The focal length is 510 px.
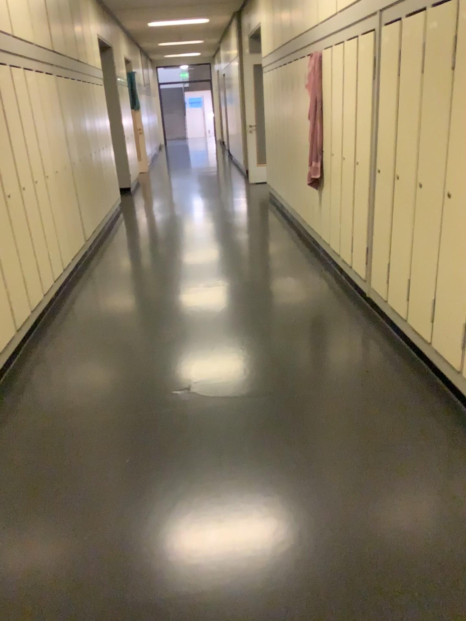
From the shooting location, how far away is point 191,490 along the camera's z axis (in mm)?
2039

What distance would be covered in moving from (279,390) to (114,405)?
34.2 inches

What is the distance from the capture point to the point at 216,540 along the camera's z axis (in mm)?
1792

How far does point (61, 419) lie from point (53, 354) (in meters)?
0.79

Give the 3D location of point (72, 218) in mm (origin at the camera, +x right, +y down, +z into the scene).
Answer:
(-1463, -785, 4699)

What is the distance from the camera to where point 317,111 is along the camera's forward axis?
4.47 metres

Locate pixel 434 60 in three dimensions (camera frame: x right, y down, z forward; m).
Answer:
(0.91, -1.10, 2.31)

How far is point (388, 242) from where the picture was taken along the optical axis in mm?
3080

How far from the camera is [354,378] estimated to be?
2754 mm

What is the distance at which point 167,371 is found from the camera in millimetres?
2969

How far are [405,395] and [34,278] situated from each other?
252 cm

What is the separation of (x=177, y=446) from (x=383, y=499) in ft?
2.99

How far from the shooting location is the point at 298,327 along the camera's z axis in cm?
338

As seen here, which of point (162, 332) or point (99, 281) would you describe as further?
point (99, 281)

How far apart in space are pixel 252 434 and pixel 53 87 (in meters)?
3.67

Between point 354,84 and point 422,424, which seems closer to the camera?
point 422,424

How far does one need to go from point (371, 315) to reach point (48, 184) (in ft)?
8.79

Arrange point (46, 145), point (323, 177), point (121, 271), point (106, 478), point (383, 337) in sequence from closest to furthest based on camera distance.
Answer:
point (106, 478) → point (383, 337) → point (46, 145) → point (323, 177) → point (121, 271)

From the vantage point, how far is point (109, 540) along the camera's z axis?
1.84 m

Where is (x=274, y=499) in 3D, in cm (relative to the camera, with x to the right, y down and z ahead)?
(16, 75, 196)

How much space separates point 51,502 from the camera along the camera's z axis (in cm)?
204

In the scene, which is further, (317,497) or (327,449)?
(327,449)

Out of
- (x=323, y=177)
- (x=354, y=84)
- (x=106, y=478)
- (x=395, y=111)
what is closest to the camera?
(x=106, y=478)
